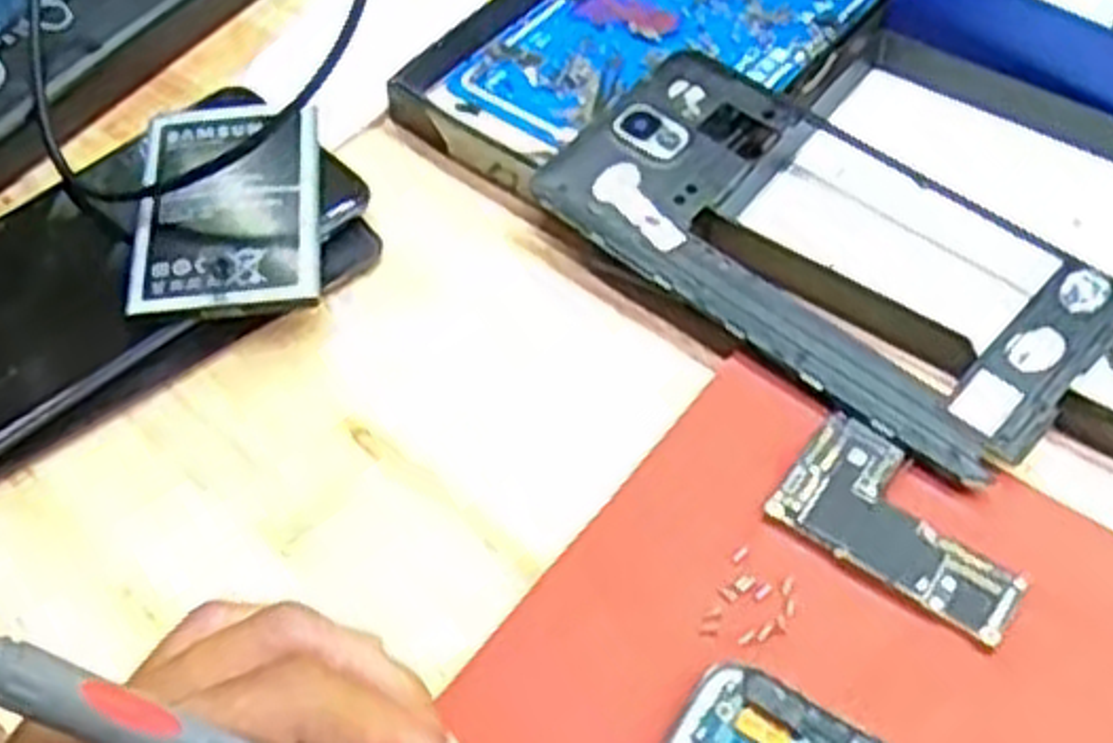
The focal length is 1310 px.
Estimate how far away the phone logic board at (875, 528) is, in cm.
30.3
